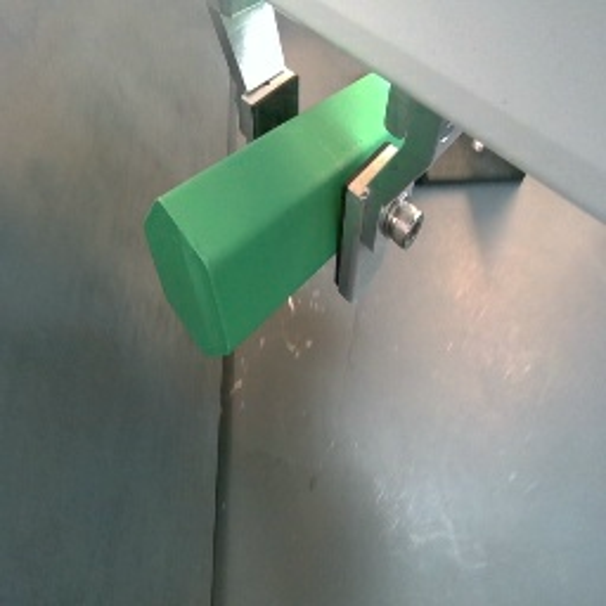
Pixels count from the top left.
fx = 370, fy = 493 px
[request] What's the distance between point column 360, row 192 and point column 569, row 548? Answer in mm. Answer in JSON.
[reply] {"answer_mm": 159}
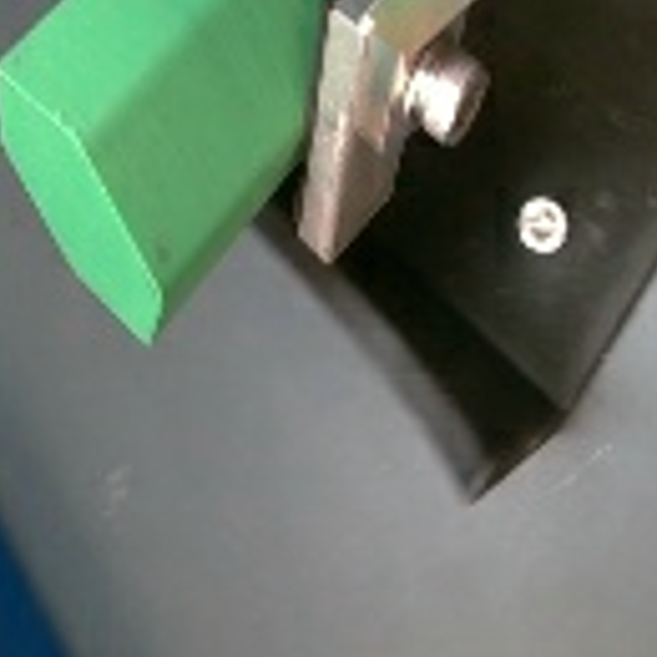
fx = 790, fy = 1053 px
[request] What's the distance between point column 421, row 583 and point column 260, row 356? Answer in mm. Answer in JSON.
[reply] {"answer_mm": 66}
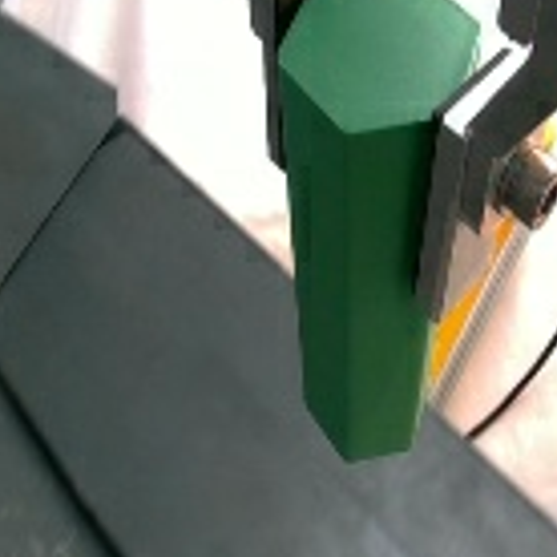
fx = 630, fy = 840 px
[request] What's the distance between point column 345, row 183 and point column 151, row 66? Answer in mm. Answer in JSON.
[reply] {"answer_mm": 665}
